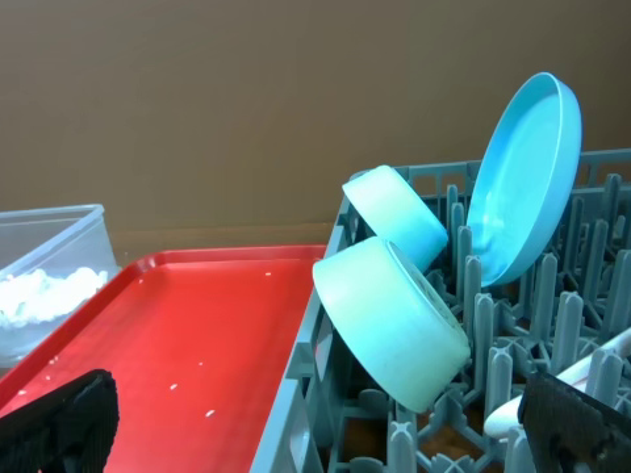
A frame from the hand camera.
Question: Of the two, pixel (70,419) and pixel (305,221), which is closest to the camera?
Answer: pixel (70,419)

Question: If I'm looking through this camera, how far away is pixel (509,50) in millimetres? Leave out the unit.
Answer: 518

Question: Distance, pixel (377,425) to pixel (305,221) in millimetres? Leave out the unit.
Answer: 401

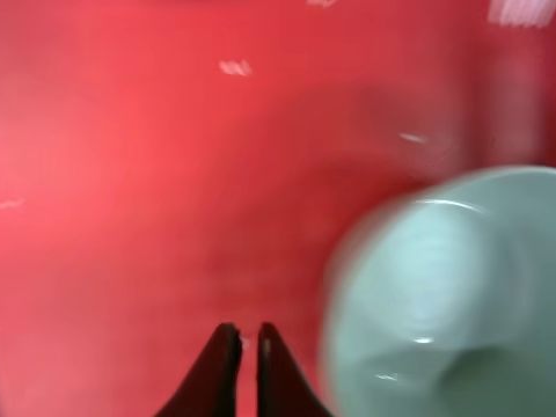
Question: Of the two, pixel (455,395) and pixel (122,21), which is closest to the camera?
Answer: pixel (122,21)

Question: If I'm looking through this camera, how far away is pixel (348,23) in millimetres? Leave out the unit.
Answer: 153

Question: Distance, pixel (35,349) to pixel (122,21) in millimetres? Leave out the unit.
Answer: 143

